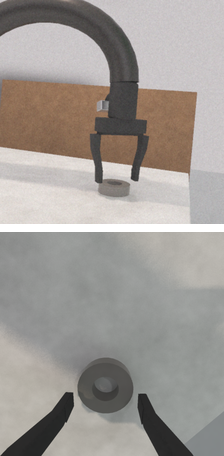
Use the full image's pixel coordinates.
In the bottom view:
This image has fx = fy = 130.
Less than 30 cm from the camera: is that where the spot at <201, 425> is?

yes

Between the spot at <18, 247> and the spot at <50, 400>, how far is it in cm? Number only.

18.6

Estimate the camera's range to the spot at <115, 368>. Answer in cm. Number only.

15.5

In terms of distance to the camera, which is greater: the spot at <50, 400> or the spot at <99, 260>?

spot at <50, 400>

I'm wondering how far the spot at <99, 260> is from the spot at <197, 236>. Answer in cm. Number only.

10.6

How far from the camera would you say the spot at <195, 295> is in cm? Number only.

15.5

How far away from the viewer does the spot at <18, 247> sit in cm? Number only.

14.6

